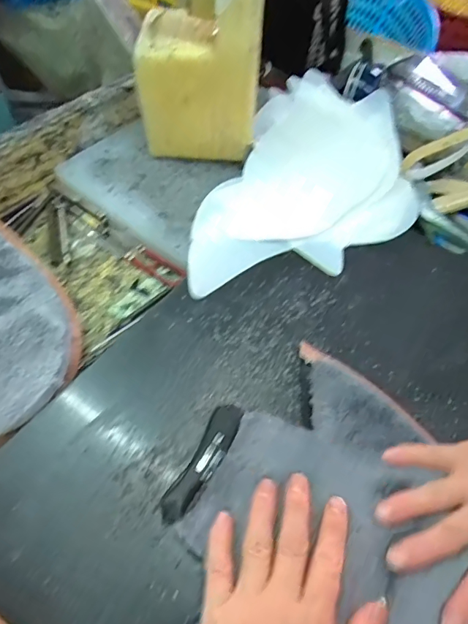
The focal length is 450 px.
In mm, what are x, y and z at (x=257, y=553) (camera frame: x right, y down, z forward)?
(14, 144, 270)

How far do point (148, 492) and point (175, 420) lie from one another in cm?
5.5

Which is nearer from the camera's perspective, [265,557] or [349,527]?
[265,557]

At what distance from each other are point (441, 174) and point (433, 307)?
0.544 ft

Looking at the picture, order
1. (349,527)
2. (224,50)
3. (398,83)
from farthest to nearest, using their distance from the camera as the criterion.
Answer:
(398,83) > (224,50) > (349,527)

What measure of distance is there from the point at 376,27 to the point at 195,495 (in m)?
1.278

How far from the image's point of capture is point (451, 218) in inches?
19.02

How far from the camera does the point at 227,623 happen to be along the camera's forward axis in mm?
245

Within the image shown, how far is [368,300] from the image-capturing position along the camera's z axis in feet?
1.389

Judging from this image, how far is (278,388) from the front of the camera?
1.196 ft

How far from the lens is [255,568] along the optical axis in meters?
0.264

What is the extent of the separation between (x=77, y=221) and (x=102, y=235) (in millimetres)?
33

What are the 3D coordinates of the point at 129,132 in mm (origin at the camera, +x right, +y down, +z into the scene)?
(-126, -217, 547)

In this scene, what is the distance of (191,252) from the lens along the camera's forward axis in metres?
0.436

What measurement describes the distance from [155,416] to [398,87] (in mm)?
473

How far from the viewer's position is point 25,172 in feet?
1.576

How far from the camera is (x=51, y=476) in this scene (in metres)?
0.316

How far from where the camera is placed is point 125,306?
433mm

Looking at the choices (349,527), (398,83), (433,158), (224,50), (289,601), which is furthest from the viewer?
(398,83)

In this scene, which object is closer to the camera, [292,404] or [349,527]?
[349,527]

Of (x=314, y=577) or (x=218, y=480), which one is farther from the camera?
(x=218, y=480)

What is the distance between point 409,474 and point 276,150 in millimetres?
362

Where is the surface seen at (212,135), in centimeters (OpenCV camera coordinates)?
(-2.3, -18.7, 47.9)
